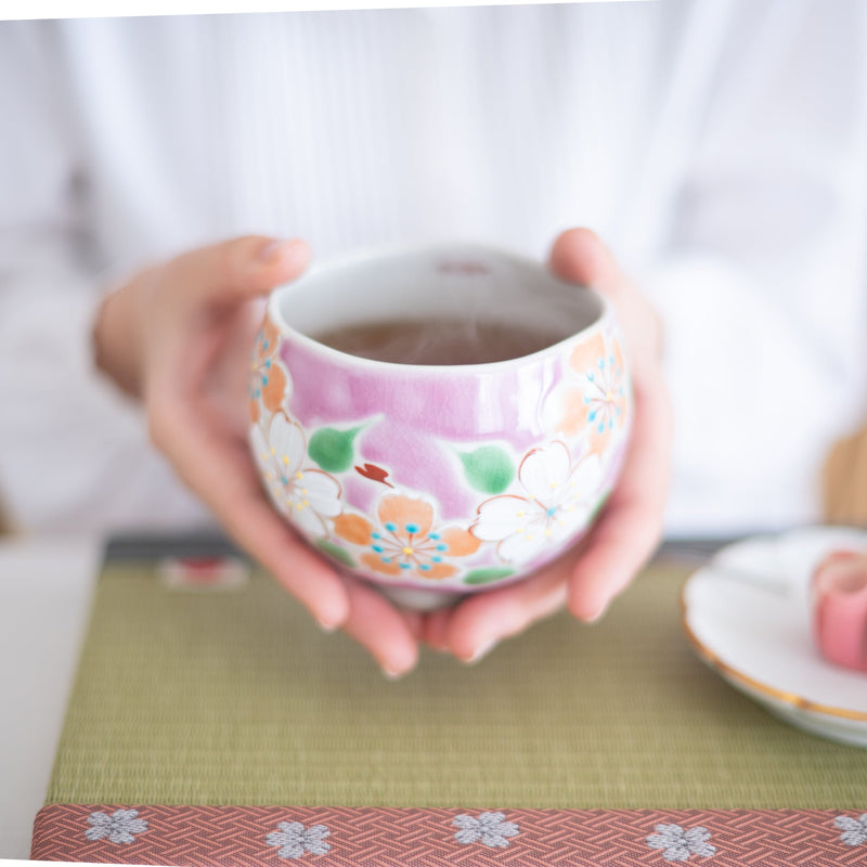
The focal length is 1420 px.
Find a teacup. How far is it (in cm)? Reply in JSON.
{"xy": [439, 423], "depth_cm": 33.8}
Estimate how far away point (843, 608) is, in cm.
38.0
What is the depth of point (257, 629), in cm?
42.7
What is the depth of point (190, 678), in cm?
40.2
